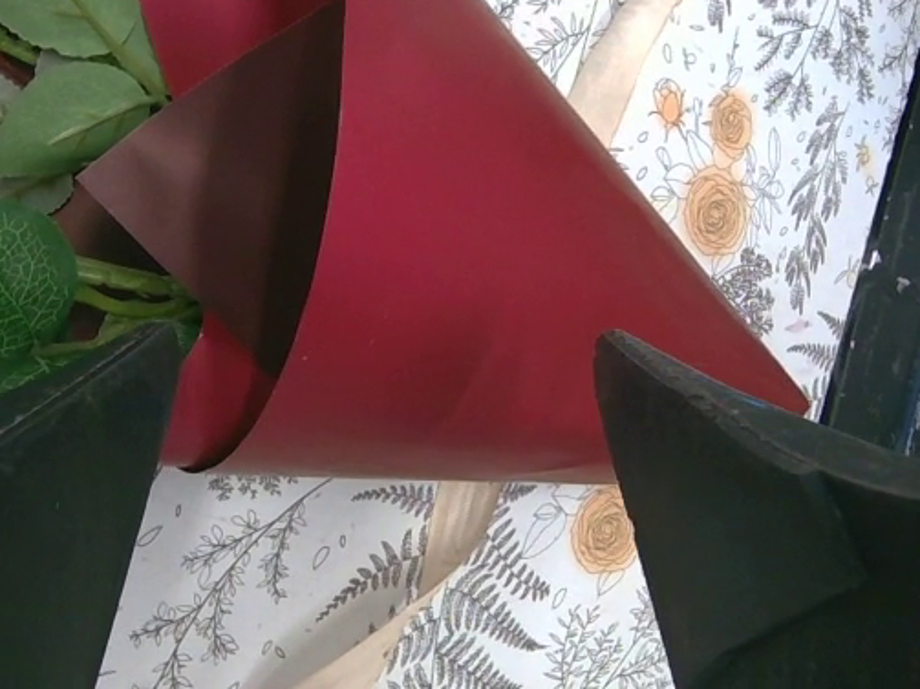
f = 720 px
The distance from the fingertips to the beige ribbon at pixel (606, 84) is 19.1 centimetres.
The lateral shift required before the jaws line up with the cloth at pixel (759, 123) is 17.4 centimetres to the right.
Relative to the camera, the cloth at pixel (759, 123) sits at a depth of 33.4 centimetres.
